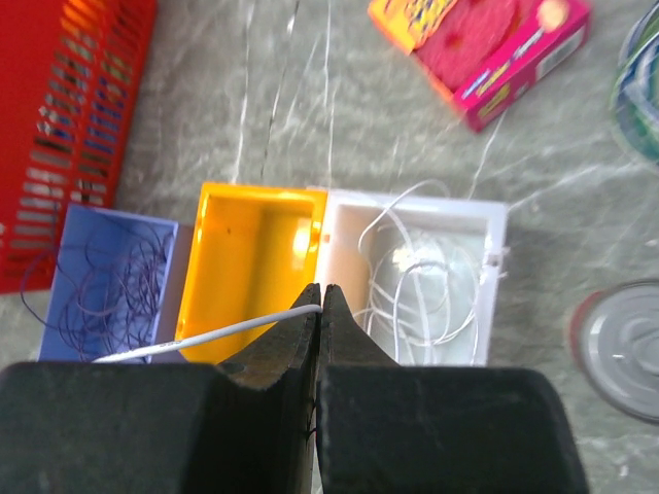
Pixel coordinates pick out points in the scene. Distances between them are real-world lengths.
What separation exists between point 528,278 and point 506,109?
0.444ft

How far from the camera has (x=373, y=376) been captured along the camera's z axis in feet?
0.11

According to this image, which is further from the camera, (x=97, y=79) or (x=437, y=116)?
(x=97, y=79)

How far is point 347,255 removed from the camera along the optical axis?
302mm

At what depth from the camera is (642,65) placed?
0.923 ft

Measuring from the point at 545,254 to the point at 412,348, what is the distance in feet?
0.41

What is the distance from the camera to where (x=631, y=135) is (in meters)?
0.28

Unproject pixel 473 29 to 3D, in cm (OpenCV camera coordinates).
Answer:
(10.2, -16.2, 30.1)

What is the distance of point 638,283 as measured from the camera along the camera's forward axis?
194 millimetres

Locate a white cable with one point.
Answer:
[206,336]

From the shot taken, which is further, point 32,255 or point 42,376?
point 32,255

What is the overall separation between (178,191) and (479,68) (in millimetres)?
340

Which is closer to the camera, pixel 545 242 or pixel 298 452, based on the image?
pixel 298 452

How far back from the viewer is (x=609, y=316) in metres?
0.20

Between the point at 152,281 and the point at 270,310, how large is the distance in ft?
0.53

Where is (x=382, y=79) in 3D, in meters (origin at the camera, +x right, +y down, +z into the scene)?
(0.042, -0.152, 0.371)

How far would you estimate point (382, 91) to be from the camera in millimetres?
370

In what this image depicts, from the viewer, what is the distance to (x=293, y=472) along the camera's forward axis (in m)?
0.07
